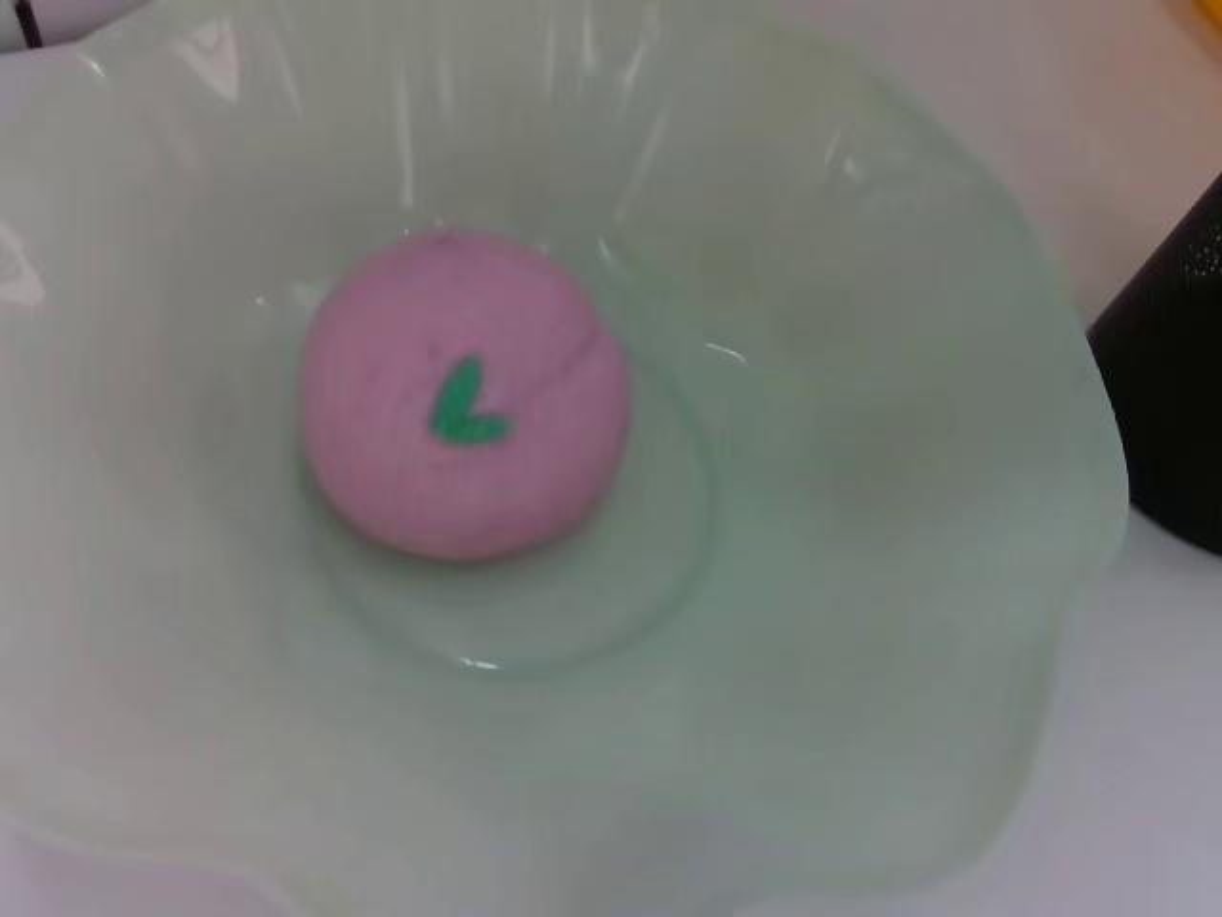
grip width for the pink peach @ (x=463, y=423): 6.3 cm
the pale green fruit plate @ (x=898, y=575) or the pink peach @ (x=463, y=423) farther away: the pale green fruit plate
